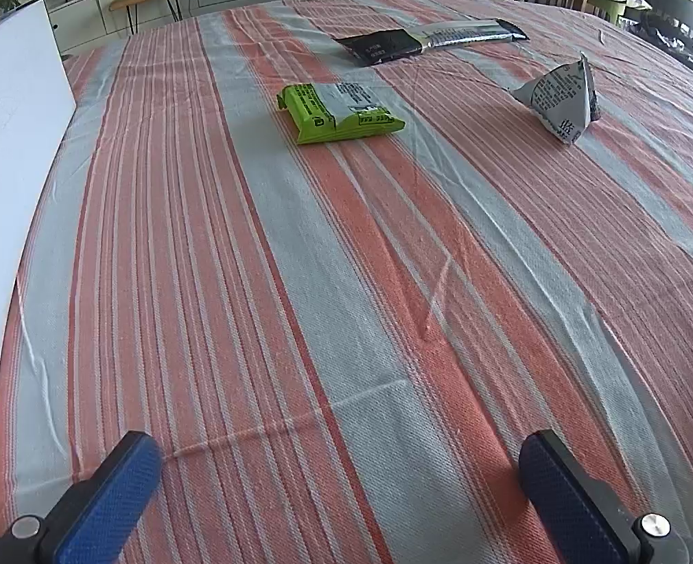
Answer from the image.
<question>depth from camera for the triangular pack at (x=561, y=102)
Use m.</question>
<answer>0.207</answer>
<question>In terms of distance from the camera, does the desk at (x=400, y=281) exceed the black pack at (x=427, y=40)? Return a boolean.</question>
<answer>false</answer>
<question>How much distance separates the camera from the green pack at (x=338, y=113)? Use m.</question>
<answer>0.200</answer>
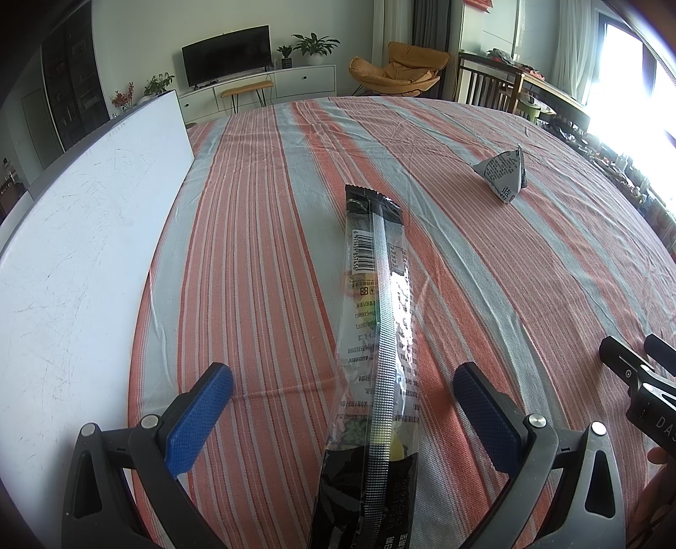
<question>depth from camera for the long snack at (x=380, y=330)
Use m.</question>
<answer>0.104</answer>
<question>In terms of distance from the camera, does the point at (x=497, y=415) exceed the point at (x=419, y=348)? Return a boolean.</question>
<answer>false</answer>
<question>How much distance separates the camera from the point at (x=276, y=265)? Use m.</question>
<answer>0.149</answer>
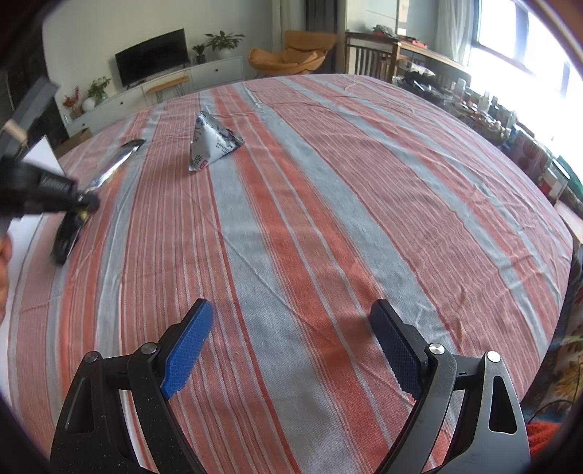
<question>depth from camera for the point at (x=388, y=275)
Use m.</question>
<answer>0.127</answer>
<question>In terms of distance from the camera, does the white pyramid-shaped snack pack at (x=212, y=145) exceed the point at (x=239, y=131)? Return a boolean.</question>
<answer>false</answer>
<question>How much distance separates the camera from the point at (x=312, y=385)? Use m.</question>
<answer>0.092</answer>
